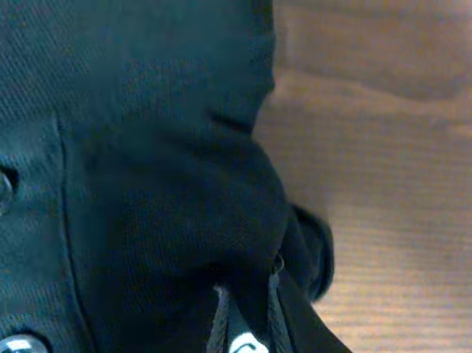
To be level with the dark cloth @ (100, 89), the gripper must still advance 2.7 centimeters.
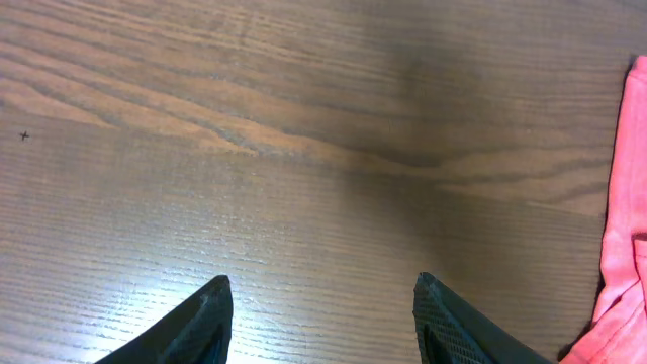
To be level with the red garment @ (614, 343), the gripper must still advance 10.1 centimeters.
